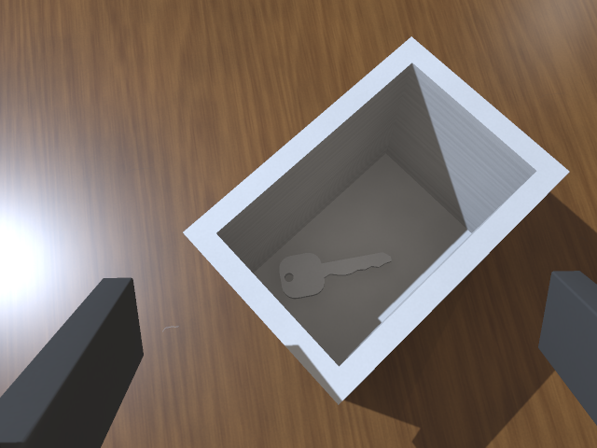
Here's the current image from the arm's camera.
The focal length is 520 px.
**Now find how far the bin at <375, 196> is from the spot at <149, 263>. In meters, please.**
about 0.110 m

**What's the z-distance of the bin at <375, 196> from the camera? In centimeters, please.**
about 24.5 cm

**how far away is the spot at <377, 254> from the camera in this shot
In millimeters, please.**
about 234 mm

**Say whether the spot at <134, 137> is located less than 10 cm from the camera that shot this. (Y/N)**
N

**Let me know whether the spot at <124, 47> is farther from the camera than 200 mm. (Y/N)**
Y

